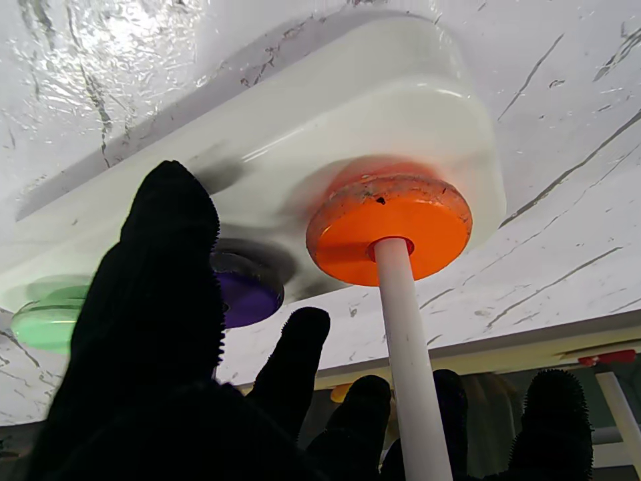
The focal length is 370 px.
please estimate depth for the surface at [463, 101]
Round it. Looks like 8 cm.
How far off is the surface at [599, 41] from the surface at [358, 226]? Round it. Around 9 cm.
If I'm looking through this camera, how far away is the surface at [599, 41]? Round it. Around 11 cm.
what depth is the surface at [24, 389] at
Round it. Maybe 44 cm.
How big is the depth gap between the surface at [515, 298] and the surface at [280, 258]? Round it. Around 12 cm deeper.
